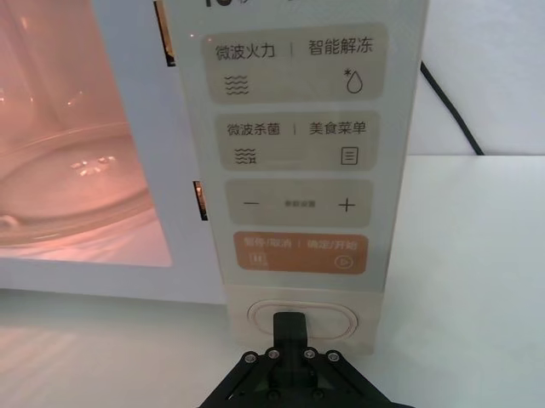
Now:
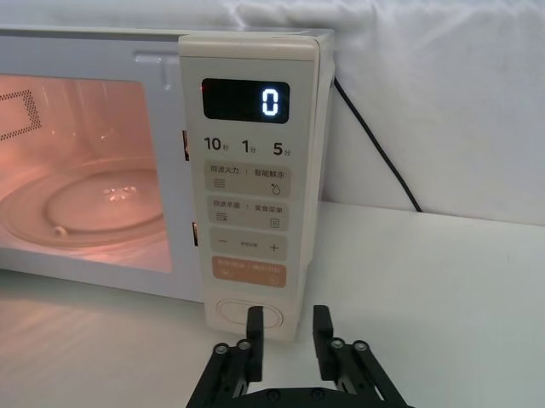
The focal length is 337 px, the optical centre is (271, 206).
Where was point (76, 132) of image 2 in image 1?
[33, 98]
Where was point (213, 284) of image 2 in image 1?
[239, 278]
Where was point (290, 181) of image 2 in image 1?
[386, 58]
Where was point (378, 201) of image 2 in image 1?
[426, 148]
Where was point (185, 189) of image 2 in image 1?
[171, 111]
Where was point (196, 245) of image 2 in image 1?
[204, 219]
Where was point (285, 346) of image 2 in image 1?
[355, 357]
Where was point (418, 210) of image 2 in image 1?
[479, 153]
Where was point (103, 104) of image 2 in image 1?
[63, 58]
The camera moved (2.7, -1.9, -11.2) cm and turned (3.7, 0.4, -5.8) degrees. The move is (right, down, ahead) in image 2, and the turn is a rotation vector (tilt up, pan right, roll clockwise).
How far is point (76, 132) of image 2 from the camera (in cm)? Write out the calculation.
In image 1: (33, 98)
Lens distortion: small
Without the rotation = (33, 98) rotated by (-3.7, -0.4, 5.8) degrees = (45, 98)
Parallax in y = 98 - 132 = -34 px
Pixels from centre = 98 - 206 = -108 px
Depth = (focal length * move down - pixels from centre * move ahead) / parallax = (337 * (-1.9) - (-108) * (-11.2)) / (-34) = (-640.3 - 1209.6) / (-34) = -1849.9 / (-34) = 54.4 cm
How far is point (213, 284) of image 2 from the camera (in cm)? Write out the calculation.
In image 1: (239, 278)
Lens distortion: small
Without the rotation = (239, 278) rotated by (-3.7, -0.4, 5.8) degrees = (228, 297)
Parallax in x = 228 - 213 = 15 px
Pixels from centre = 228 - 271 = -43 px
Depth = (focal length * move right - pixels from centre * move ahead) / parallax = (337 * 2.7 - (-43) * (-11.2)) / 15 = (909.9 - 481.6) / 15 = 428.3 / 15 = 28.6 cm
